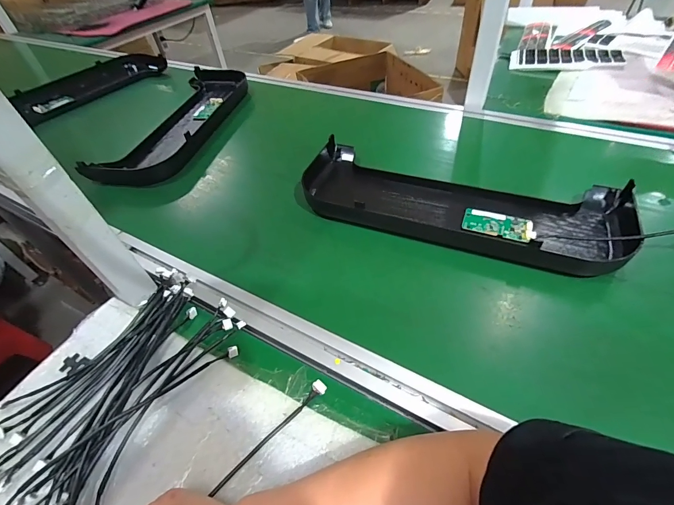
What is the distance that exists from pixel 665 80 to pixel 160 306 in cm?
113.7

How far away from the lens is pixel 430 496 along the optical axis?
9.56 inches

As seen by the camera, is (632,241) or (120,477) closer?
(120,477)

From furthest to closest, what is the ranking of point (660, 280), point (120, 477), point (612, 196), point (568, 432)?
point (612, 196) > point (660, 280) > point (120, 477) > point (568, 432)

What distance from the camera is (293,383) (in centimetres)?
37.6

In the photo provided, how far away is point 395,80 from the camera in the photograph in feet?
5.896

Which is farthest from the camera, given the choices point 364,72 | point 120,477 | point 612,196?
point 364,72

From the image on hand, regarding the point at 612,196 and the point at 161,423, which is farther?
the point at 612,196

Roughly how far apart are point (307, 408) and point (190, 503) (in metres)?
0.125

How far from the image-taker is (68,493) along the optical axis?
1.011ft

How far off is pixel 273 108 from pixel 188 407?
735 millimetres

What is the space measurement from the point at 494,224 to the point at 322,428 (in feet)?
1.240

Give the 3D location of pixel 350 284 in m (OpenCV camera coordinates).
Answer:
(0.020, 0.046, 0.479)

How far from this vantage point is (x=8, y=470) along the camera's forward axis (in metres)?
0.324

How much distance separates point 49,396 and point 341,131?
0.744 meters

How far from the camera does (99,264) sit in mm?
398

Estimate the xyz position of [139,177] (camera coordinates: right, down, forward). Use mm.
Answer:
(-405, -154, 686)

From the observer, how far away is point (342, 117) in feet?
2.816

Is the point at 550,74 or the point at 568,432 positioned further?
the point at 550,74

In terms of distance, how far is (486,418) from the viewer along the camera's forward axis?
330mm

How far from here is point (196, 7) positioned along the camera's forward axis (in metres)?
1.861

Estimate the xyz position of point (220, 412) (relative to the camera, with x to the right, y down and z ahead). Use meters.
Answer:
(-0.122, 0.169, 0.352)

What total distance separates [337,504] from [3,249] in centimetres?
196.4
